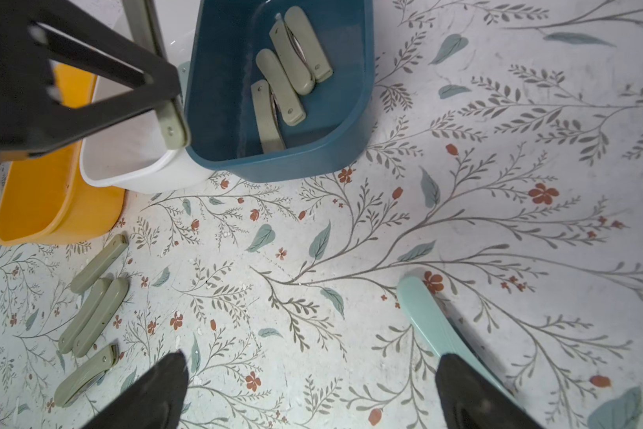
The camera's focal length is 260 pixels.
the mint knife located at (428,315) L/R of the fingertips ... Right
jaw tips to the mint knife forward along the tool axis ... 0.071 metres
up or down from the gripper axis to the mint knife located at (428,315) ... Down
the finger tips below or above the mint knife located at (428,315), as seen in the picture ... Below
